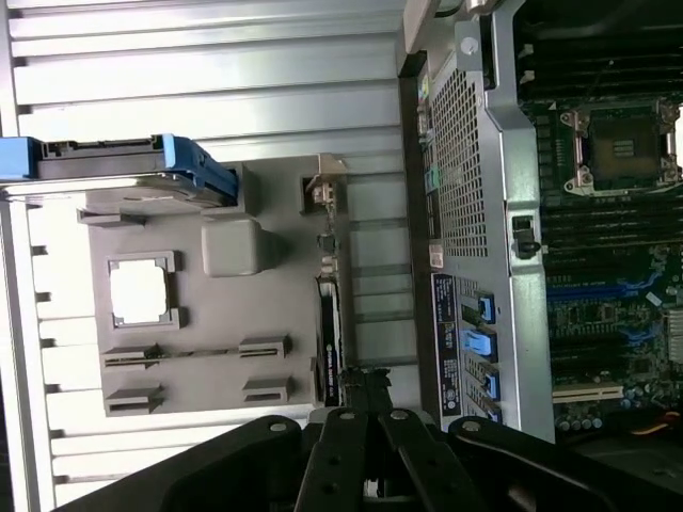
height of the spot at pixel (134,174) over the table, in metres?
about 0.157 m
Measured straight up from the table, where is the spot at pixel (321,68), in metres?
about 0.000 m
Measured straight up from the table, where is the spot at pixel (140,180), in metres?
about 0.154 m
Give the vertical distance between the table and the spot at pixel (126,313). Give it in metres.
about 0.023 m
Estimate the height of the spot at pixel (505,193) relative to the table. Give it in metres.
about 0.168 m
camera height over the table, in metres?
about 0.361 m
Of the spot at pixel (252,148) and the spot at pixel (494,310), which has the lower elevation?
the spot at pixel (252,148)
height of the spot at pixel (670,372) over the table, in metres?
about 0.017 m
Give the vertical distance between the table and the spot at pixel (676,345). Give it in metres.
about 0.023 m
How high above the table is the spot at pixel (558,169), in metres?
about 0.018 m
